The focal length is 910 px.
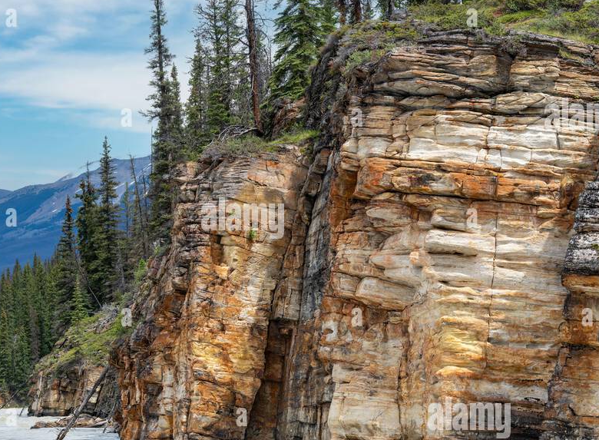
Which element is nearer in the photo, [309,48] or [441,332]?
[441,332]

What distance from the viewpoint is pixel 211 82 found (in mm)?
64270

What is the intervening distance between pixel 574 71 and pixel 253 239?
11.4 meters

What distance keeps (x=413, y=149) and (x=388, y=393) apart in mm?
6884

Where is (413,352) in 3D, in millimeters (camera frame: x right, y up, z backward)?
(3119, -3624, -25188)

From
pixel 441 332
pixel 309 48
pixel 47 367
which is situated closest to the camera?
pixel 441 332

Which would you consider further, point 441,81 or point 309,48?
point 309,48

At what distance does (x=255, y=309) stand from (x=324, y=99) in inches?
313

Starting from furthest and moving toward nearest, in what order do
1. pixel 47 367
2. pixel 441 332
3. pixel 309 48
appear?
pixel 47 367 > pixel 309 48 > pixel 441 332

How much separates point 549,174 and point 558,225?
1.36m

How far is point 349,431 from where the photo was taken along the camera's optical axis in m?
26.1

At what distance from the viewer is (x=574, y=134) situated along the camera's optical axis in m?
24.8

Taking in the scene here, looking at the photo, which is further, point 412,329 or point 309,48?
point 309,48

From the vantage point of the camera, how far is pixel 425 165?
83.1 feet

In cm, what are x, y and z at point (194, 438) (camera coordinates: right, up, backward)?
(-345, -722, -2980)

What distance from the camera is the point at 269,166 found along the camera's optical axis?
103 ft

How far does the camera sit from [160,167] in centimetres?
6015

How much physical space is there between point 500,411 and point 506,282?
10.9 ft

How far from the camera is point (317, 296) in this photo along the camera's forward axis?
29194mm

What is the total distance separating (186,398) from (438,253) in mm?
10614

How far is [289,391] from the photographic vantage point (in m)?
30.3

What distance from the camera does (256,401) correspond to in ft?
103

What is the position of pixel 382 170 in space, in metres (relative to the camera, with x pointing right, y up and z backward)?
(2.32, 1.37, -25.79)
